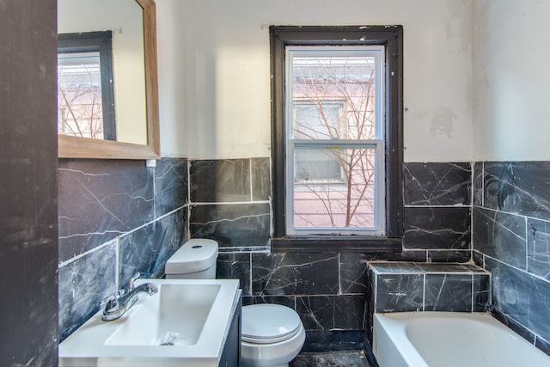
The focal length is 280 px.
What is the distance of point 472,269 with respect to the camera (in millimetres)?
1753

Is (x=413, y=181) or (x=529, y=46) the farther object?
(x=413, y=181)

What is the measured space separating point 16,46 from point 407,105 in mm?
1946

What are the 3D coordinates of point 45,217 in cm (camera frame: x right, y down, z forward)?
(-31, 5, 38)

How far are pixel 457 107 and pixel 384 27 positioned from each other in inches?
27.8

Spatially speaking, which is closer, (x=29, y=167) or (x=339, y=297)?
(x=29, y=167)

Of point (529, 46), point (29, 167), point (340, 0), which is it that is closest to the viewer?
point (29, 167)

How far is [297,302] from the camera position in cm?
186

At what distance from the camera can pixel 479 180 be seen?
1783 mm

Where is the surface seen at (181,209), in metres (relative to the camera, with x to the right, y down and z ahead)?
(-0.58, 0.16, 1.75)

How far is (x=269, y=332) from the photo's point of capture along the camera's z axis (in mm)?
1408

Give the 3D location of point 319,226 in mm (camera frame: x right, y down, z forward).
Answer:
(307, 298, 1968)

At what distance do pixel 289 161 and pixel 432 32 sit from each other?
1249 millimetres

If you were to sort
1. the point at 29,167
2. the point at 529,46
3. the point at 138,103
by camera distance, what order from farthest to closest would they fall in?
the point at 529,46
the point at 138,103
the point at 29,167

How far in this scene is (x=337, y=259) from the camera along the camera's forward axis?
6.11 feet

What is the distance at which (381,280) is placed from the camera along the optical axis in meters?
1.68

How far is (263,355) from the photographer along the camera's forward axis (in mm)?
1354

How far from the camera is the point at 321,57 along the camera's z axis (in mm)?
1932

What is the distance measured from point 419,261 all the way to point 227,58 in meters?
1.83

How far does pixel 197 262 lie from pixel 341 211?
1.04 meters

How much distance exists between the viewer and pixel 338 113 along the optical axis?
194 cm

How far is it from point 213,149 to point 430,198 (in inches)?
57.2

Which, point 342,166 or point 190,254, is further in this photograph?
point 342,166
